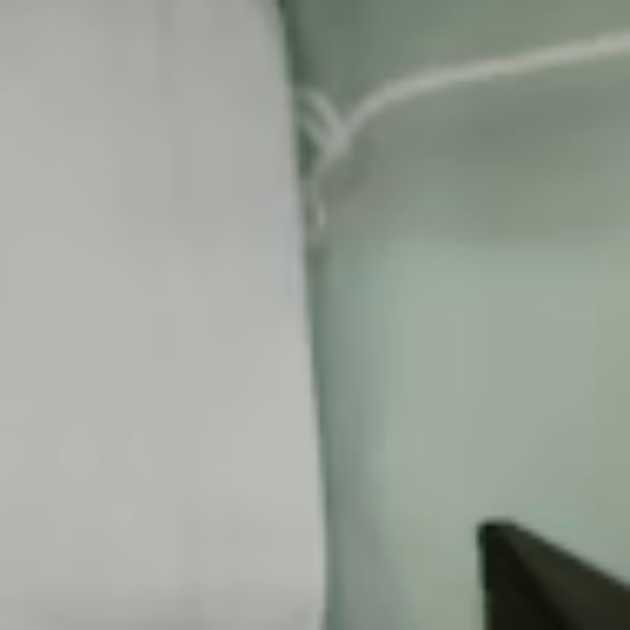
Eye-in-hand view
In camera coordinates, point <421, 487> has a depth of 22.9 centimetres.
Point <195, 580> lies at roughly 25.9 centimetres from the camera.
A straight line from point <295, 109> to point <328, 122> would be 0.5 centimetres long.
